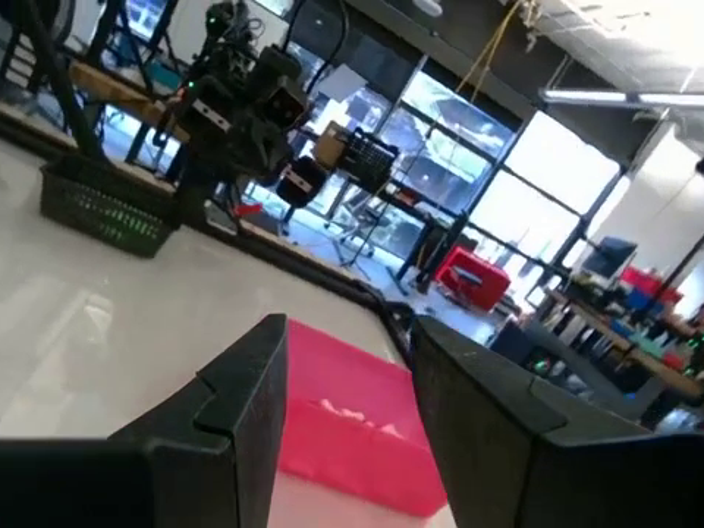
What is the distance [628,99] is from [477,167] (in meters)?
1.24

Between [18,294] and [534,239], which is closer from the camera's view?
[18,294]

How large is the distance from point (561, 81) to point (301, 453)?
14.828 feet

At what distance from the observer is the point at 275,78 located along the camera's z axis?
1.805 feet

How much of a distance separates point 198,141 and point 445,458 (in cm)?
51.3

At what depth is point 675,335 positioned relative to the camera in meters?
3.08

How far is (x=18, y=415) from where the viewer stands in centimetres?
26.7

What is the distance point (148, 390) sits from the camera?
0.35 metres

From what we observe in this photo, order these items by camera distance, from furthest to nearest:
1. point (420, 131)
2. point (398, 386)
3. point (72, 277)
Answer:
point (420, 131), point (398, 386), point (72, 277)

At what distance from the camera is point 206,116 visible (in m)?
0.51

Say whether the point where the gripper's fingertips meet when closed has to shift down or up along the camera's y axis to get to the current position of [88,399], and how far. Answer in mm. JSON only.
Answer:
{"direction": "down", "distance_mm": 73}

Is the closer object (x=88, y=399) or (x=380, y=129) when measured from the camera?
(x=88, y=399)

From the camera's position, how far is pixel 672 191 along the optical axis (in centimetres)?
395.4

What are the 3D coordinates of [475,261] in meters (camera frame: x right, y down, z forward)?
(1.036, -0.020, 4.137)

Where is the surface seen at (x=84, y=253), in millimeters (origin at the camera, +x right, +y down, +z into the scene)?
(-276, -11, 473)

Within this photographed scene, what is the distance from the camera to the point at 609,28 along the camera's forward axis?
3.54m

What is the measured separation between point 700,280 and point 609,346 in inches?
38.17

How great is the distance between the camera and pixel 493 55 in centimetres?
400.9

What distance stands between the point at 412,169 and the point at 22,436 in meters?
4.04

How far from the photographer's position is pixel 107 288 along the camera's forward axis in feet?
1.44

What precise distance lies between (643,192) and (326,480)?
4513 millimetres

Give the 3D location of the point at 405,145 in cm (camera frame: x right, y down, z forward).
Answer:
(44.1, -99.4, 407.2)

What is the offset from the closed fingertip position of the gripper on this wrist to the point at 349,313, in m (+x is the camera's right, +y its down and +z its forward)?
(-0.007, 0.057, 0.631)

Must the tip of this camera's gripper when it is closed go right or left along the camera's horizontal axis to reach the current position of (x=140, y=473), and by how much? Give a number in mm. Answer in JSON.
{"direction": "left", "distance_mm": 17}

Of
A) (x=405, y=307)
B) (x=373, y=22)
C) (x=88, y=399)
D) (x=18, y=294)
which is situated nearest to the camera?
(x=88, y=399)

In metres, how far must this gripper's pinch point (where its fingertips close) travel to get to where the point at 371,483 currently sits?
0.30
